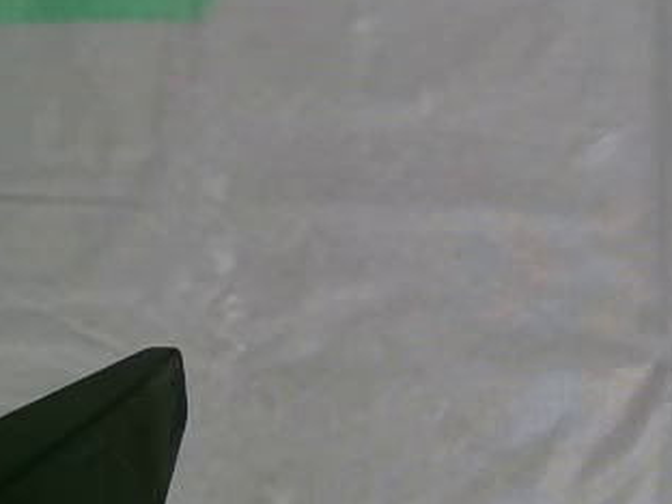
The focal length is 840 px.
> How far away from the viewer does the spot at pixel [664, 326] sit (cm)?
The camera sees the spot at pixel [664, 326] at a depth of 30.2 centimeters.
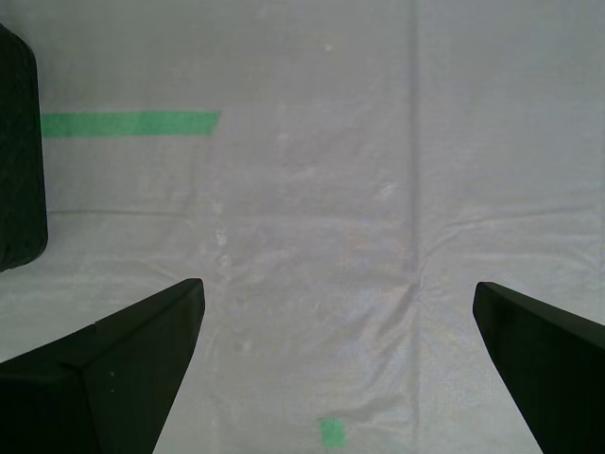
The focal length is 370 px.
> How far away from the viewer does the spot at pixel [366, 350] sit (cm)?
The camera sees the spot at pixel [366, 350] at a depth of 31.3 centimeters.
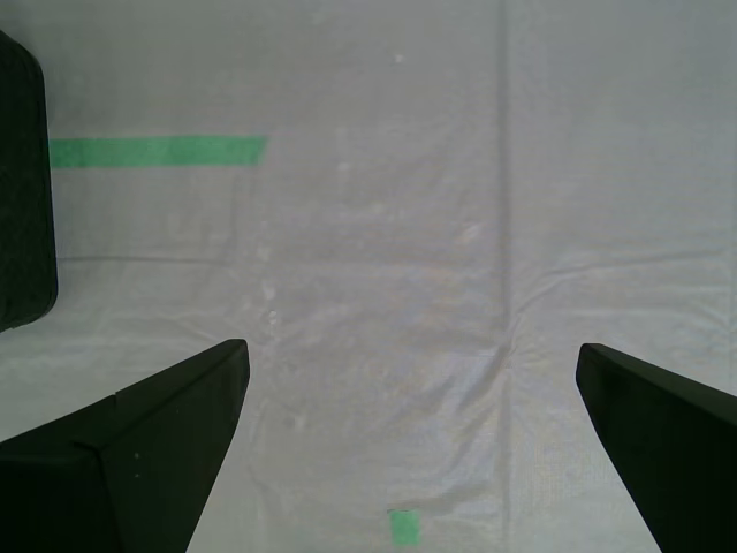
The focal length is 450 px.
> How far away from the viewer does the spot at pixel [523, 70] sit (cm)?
The camera sees the spot at pixel [523, 70] at a depth of 30.3 centimeters.
